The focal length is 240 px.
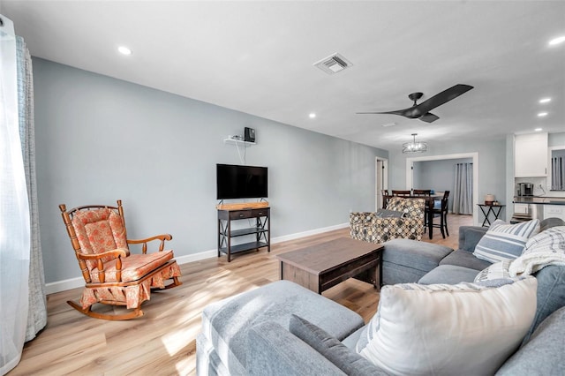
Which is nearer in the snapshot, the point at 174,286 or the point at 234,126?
the point at 174,286

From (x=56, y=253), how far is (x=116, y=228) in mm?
715

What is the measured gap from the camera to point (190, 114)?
3.54 m

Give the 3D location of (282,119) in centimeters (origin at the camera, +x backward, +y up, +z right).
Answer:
(-456, 132, 1)

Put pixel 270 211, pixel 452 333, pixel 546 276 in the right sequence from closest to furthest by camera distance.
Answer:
1. pixel 452 333
2. pixel 546 276
3. pixel 270 211

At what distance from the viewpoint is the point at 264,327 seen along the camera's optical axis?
2.68 ft

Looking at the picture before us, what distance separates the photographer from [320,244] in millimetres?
2639

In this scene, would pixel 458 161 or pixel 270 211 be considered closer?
pixel 270 211

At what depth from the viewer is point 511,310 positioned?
0.64 metres

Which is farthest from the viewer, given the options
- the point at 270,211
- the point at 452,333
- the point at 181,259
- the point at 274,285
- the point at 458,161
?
the point at 458,161

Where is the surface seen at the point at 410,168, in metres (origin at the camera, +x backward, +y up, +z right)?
(-7.72, 0.65, 4.17)

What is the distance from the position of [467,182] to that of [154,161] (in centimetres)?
1055

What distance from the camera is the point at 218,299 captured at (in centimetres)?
242

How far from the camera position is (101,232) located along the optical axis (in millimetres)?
2420

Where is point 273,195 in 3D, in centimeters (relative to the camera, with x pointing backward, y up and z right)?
(-469, -15, -18)

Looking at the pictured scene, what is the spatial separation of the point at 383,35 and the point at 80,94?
325 centimetres

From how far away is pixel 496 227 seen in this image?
2.24m

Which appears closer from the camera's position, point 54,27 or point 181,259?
point 54,27

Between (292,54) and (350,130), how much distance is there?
3316mm

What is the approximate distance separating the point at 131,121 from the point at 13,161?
1552 millimetres

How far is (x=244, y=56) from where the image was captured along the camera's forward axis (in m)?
2.36

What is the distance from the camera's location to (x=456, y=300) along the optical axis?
0.63 m

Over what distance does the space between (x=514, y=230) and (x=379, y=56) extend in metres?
1.99
